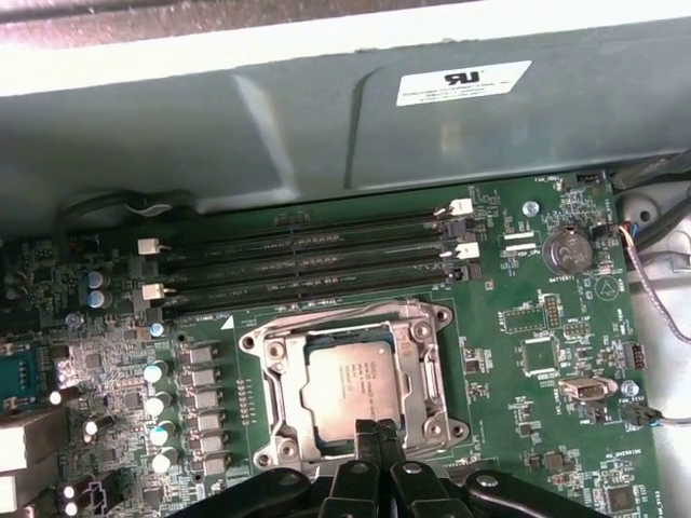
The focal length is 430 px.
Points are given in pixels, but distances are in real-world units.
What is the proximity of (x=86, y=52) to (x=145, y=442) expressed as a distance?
191 mm

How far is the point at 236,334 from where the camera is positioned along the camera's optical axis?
8.08 inches

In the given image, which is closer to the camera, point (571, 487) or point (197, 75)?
point (197, 75)

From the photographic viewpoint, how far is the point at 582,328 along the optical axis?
0.691 ft

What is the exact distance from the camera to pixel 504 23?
6.3 centimetres

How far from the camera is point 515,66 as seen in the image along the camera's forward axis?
0.10m

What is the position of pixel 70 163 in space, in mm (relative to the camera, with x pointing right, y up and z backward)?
(-86, 32, -132)

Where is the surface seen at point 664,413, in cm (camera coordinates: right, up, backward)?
(16.8, -7.9, -22.2)

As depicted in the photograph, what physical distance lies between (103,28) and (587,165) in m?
0.22

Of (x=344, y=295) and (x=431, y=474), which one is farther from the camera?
(x=344, y=295)

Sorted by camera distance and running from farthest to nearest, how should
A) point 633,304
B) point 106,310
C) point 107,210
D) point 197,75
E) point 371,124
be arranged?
point 633,304
point 106,310
point 107,210
point 371,124
point 197,75

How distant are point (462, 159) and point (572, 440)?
0.485ft

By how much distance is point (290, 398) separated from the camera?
7.79 inches

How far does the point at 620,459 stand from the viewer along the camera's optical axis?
20.7cm

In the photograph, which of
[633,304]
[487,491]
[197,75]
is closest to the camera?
[197,75]

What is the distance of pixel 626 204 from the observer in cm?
22.9

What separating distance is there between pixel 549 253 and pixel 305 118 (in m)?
0.15

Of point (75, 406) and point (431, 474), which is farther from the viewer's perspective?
point (75, 406)

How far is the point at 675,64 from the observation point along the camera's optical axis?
4.35 inches

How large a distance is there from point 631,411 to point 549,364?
0.146 ft

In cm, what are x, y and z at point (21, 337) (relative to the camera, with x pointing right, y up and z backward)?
(-15.4, -3.5, -20.0)

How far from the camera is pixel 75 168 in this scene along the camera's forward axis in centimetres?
13.7

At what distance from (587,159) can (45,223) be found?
25.3 cm
